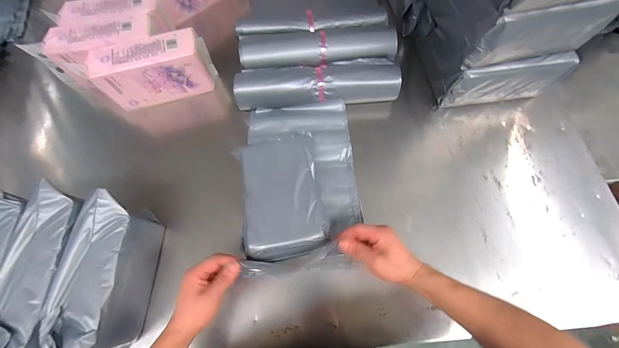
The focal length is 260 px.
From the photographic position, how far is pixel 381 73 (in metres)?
0.646

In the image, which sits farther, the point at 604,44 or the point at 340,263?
the point at 604,44

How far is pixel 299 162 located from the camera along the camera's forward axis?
51.9 cm

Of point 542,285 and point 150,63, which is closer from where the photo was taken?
point 542,285

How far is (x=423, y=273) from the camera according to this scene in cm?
38.8

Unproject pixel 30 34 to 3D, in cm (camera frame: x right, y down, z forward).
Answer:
(-92.2, -46.1, 87.3)

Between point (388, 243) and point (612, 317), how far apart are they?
1.630 ft

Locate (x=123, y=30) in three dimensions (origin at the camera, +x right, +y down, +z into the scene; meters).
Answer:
(-0.461, -0.355, 0.654)

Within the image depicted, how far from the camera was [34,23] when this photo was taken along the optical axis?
34.88 inches

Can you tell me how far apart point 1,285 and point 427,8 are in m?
1.031

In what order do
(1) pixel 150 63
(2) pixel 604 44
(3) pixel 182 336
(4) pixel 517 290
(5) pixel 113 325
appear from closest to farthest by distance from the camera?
(3) pixel 182 336 < (5) pixel 113 325 < (4) pixel 517 290 < (1) pixel 150 63 < (2) pixel 604 44

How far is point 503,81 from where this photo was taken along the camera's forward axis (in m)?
0.608

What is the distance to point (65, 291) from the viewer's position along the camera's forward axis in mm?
408

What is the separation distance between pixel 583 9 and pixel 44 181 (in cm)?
101.2

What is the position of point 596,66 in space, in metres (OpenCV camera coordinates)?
(1.048, -0.392, 0.965)

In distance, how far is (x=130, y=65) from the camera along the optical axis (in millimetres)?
611

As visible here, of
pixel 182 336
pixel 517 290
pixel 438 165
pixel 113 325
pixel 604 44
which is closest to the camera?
pixel 182 336

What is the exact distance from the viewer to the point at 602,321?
1.623ft

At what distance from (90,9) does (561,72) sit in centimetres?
117.4

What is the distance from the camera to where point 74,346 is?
373 mm

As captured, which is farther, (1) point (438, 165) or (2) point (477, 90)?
(1) point (438, 165)

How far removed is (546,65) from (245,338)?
0.931 m

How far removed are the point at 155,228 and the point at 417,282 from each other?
48.6cm
